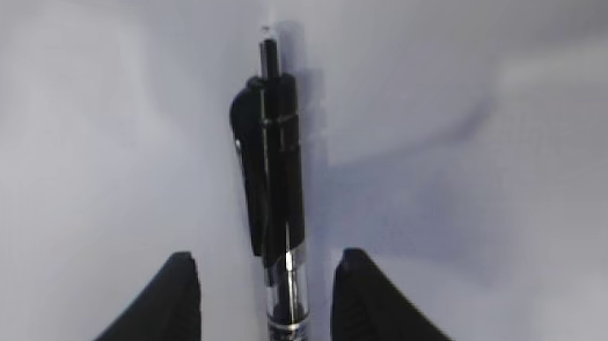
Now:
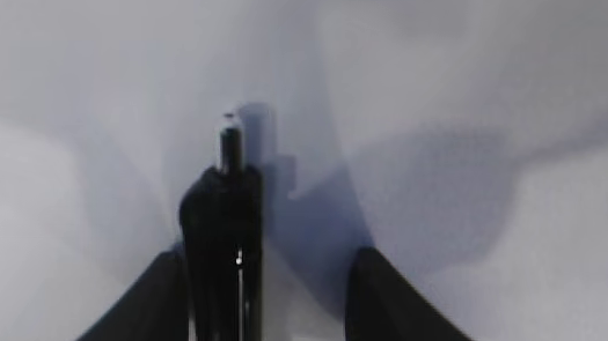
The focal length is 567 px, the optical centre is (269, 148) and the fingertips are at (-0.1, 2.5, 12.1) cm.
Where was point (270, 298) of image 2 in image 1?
[309, 190]
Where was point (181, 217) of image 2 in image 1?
[231, 120]
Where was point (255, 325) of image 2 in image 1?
[297, 206]
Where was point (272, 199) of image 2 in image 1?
[306, 104]
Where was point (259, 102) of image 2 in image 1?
[292, 20]
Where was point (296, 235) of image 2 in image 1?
[329, 143]
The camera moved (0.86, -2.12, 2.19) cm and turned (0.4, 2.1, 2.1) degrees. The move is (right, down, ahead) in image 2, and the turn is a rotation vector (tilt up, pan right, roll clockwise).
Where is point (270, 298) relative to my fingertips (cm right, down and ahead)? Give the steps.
In image 1: (309, 190)
Lens distortion: small
Corrected for the turn = (309, 190) rotated by (-0.4, -2.1, -2.1) degrees = (290, 193)
Shift in y = 193 − 298 = -105 px
Pixels from centre = 193 − 148 = 45 px
Depth = (focal length × move down − pixels from centre × move ahead) / shift = (567 × (-2.12) − 45 × 2.19) / (-105) = (-1202.04 − 98.55) / (-105) = -1300.59 / (-105) = 12.4 cm
Right of the camera = (x − centre x) × depth / focal length = (270 − 269) × 12.4 / 567 = 0.0 cm
Down from the camera = (y − centre y) × depth / focal length = (298 − 148) × 12.4 / 567 = 3.3 cm
Offset = (right, down, depth) − fingertips = (0.0, 3.3, 12.4) − (-0.1, 2.5, 12.1) = (0.1, 0.8, 0.3) cm
Would the fingertips close on that exact spot? yes
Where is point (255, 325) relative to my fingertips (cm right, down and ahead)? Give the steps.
In image 1: (297, 206)
Lens distortion: small
Corrected for the turn = (297, 206) rotated by (-0.4, -2.1, -2.1) degrees = (278, 209)
Shift in y = 209 − 325 = -116 px
Pixels from centre = 209 − 148 = 61 px
Depth = (focal length × move down − pixels from centre × move ahead) / shift = (567 × (-2.12) − 61 × 2.19) / (-116) = (-1202.04 − 133.59) / (-116) = -1335.63 / (-116) = 11.5 cm
Right of the camera = (x − centre x) × depth / focal length = (255 − 269) × 11.5 / 567 = -0.3 cm
Down from the camera = (y − centre y) × depth / focal length = (325 − 148) × 11.5 / 567 = 3.6 cm
Offset = (right, down, depth) − fingertips = (-0.3, 3.6, 11.5) − (-0.1, 2.5, 12.1) = (-0.2, 1.1, -0.6) cm
Would the fingertips close on that exact spot? yes
